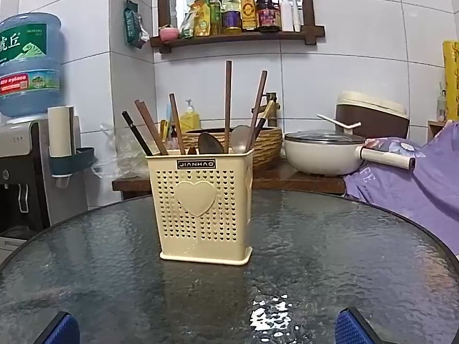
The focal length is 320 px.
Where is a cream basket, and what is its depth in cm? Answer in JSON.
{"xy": [201, 194], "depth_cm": 42.6}
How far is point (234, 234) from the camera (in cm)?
44.0
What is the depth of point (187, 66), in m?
1.361
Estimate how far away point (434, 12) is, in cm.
97.4
